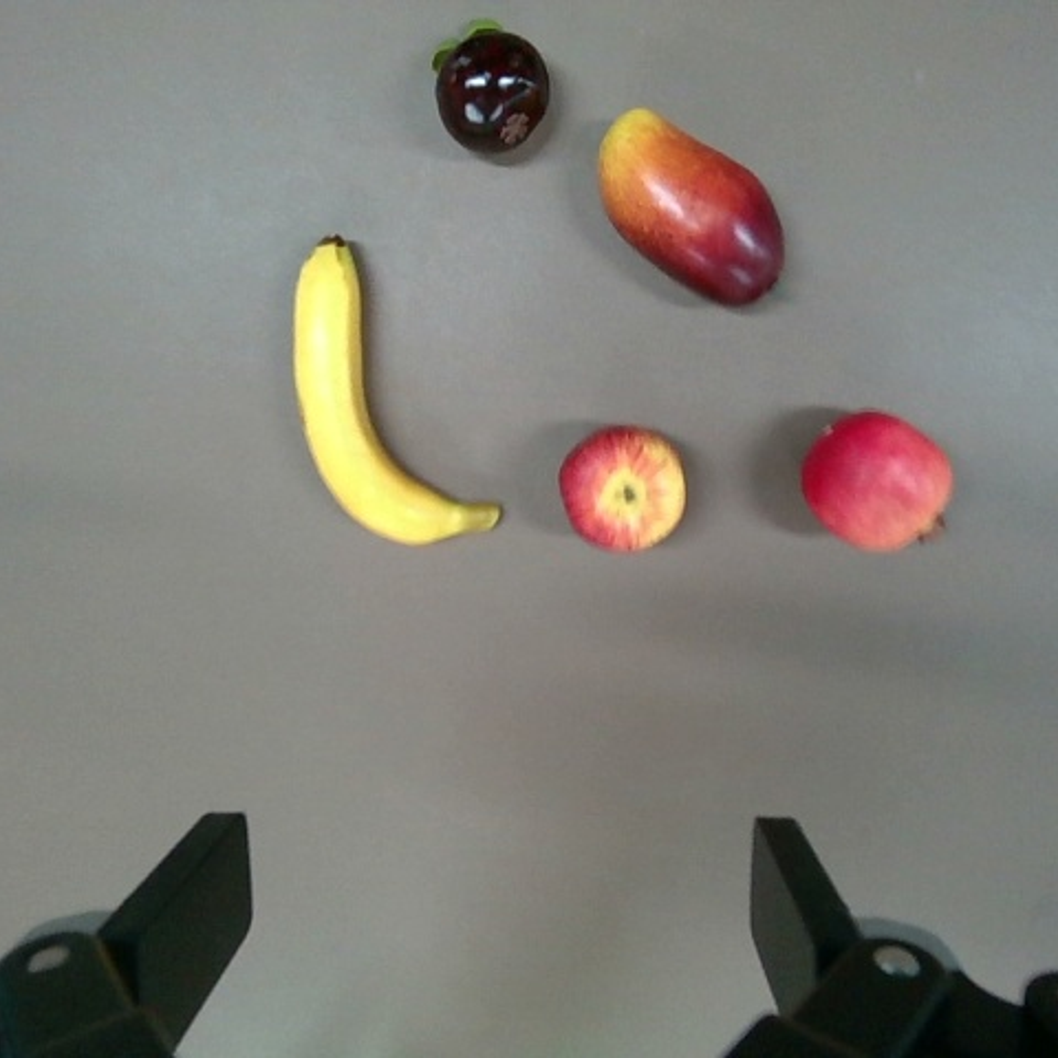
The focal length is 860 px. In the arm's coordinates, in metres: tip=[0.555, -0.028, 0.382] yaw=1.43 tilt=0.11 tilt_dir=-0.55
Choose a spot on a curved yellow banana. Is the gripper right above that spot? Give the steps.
Curved yellow banana: at (362, 474)
Where the gripper would land: (563, 523)
Error right in the picture ≈ -0.115 m
Error up in the picture ≈ 0.036 m
Picture right, in the arm's axes = (cos(yaw), sin(yaw)) = (cos(1.43), sin(1.43)) = (0.140, 0.990)
Picture up, in the arm's axes = (-sin(yaw), cos(yaw)) = (-0.990, 0.140)
Move = error right × picture right + error up × picture up = -0.115 × (0.140, 0.990) + 0.036 × (-0.990, 0.140) = (-0.052, -0.109) m
Target = tip + move = (0.555, -0.028) + (-0.052, -0.109) = (0.503, -0.137) m
Length of the move = √((-0.052)² + (-0.109)²) = 0.121 m
Lined up (within 0.02 m)? 0.121 ≥ 0.02, so no
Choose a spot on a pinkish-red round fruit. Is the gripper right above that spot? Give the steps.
Pinkish-red round fruit: at (878, 483)
Where the gripper would land: (563, 523)
Error right in the picture ≈ 0.170 m
Error up in the picture ≈ 0.032 m
Picture right, in the arm's axes = (cos(yaw), sin(yaw)) = (cos(1.43), sin(1.43)) = (0.140, 0.990)
Picture up, in the arm's axes = (-sin(yaw), cos(yaw)) = (-0.990, 0.140)
Move = error right × picture right + error up × picture up = 0.170 × (0.140, 0.990) + 0.032 × (-0.990, 0.140) = (-0.008, 0.173) m
Target = tip + move = (0.555, -0.028) + (-0.008, 0.173) = (0.547, 0.145) m
Length of the move = √((-0.008)² + 0.173²) = 0.173 m
Lined up (within 0.02 m)? 0.173 ≥ 0.02, so no
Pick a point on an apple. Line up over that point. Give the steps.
Apple: at (622, 479)
Where the gripper would land: (563, 523)
Error right in the picture ≈ 0.035 m
Error up in the picture ≈ 0.035 m
Picture right, in the arm's axes = (cos(yaw), sin(yaw)) = (cos(1.43), sin(1.43)) = (0.140, 0.990)
Picture up, in the arm's axes = (-sin(yaw), cos(yaw)) = (-0.990, 0.140)
Move = error right × picture right + error up × picture up = 0.035 × (0.140, 0.990) + 0.035 × (-0.990, 0.140) = (-0.030, 0.040) m
Target = tip + move = (0.555, -0.028) + (-0.030, 0.040) = (0.525, 0.012) m
Length of the move = √((-0.030)² + 0.040²) = 0.050 m
Lined up before the move (within 0.02 m)? 0.050 ≥ 0.02, so no
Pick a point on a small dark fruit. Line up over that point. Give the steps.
Small dark fruit: at (494, 87)
Where the gripper would land: (563, 523)
Error right in the picture ≈ -0.030 m
Error up in the picture ≈ 0.239 m
Picture right, in the arm's axes = (cos(yaw), sin(yaw)) = (cos(1.43), sin(1.43)) = (0.140, 0.990)
Picture up, in the arm's axes = (-sin(yaw), cos(yaw)) = (-0.990, 0.140)
Move = error right × picture right + error up × picture up = -0.030 × (0.140, 0.990) + 0.239 × (-0.990, 0.140) = (-0.241, 0.004) m
Target = tip + move = (0.555, -0.028) + (-0.241, 0.004) = (0.314, -0.024) m
Length of the move = √((-0.241)² + 0.004²) = 0.241 m
Lined up before the move (within 0.02 m)? 0.241 ≥ 0.02, so no
